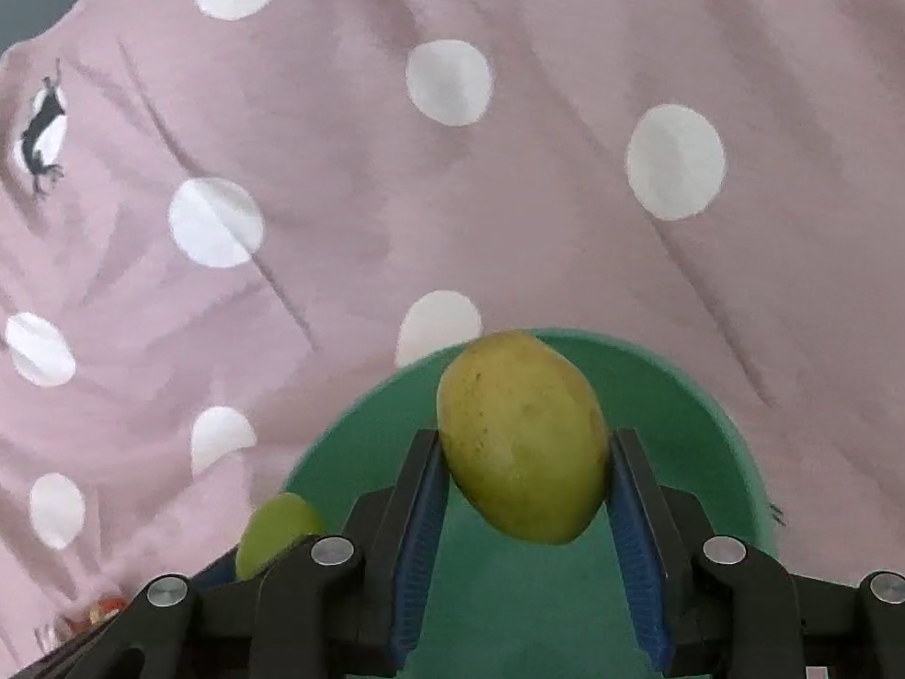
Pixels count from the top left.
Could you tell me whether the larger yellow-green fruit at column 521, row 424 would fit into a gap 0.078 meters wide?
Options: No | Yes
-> Yes
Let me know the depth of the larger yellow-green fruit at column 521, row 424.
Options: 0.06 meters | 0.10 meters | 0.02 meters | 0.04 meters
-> 0.10 meters
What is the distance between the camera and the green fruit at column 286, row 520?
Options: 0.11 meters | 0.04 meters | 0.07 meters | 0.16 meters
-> 0.16 meters
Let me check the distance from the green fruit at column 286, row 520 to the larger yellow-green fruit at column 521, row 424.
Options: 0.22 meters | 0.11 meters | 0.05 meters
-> 0.11 meters
